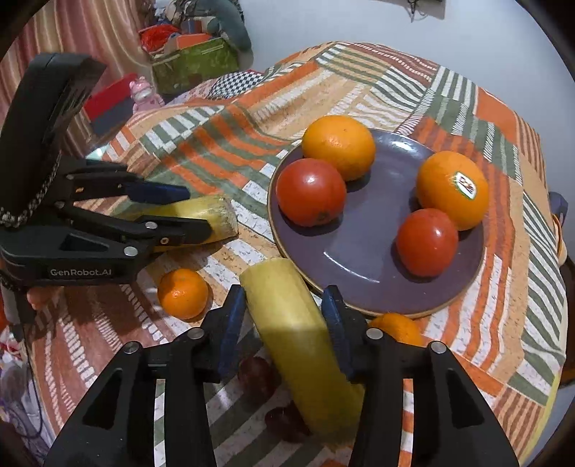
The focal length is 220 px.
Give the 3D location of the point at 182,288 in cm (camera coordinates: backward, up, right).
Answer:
(-12.4, -3.0, -6.1)

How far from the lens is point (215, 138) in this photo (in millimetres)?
237

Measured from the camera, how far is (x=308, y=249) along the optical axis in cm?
15.6

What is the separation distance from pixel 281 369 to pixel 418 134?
29.8 cm

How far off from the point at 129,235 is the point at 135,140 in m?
0.245

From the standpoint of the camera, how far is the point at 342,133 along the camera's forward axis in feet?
0.518

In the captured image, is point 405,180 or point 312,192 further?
point 405,180

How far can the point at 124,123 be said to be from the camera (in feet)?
2.186

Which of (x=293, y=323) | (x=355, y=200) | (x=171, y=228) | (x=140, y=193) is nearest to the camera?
(x=293, y=323)

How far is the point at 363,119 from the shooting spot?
24.5cm

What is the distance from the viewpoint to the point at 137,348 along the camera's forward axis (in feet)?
0.206

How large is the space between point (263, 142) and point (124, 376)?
0.823ft

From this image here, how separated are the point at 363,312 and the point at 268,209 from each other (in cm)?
9.9

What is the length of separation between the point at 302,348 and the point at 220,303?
6.9cm

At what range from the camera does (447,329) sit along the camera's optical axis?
0.107m

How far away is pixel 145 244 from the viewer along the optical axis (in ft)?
0.330

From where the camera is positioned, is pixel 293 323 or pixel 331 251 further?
pixel 331 251

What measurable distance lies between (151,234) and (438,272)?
176 millimetres

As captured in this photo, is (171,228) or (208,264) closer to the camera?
(171,228)

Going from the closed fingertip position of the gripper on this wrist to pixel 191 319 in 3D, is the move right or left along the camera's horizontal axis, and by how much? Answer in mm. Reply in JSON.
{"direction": "left", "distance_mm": 62}

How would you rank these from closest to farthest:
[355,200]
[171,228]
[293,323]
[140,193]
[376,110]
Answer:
[293,323]
[171,228]
[140,193]
[355,200]
[376,110]

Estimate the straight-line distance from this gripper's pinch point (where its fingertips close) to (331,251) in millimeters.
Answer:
53

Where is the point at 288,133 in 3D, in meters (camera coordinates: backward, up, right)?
(-0.251, 0.129, 0.008)

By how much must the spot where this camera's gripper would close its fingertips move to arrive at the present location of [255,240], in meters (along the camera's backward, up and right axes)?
(-0.038, 0.035, -0.021)

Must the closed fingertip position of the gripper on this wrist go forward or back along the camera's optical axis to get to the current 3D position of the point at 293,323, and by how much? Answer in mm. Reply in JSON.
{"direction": "back", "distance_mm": 29}

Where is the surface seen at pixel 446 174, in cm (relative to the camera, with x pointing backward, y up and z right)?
(-12.2, 4.6, 11.8)

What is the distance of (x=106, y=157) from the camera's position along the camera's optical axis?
0.240 meters
